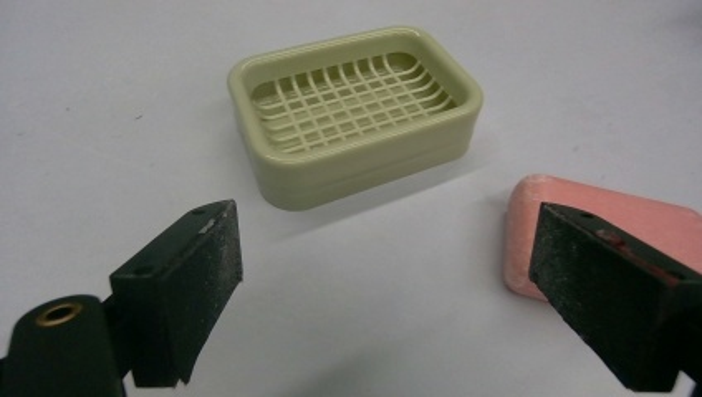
### Which object lies further away from the lens, the surface at (510, 300) or the surface at (138, 330)? Tell me briefly.
Probably the surface at (510, 300).

### Compute the depth of the table located at (466, 247) in camera coordinates. Round it. Tell me briefly.
Maybe 17cm.

### Find the depth of the surface at (287, 80). Round it. Answer in a sentence.
Its depth is about 21cm.

